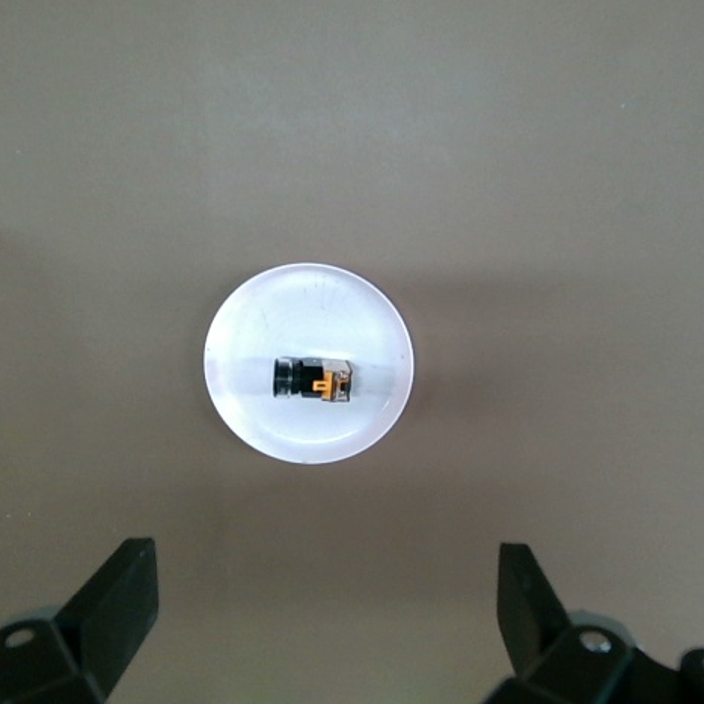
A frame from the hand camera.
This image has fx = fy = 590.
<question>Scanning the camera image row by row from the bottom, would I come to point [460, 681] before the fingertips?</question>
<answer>yes</answer>
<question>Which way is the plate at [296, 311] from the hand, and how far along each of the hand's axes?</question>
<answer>left 5.3 cm, up 4.8 cm, forward 36.6 cm</answer>
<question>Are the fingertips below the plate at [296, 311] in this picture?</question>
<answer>yes</answer>
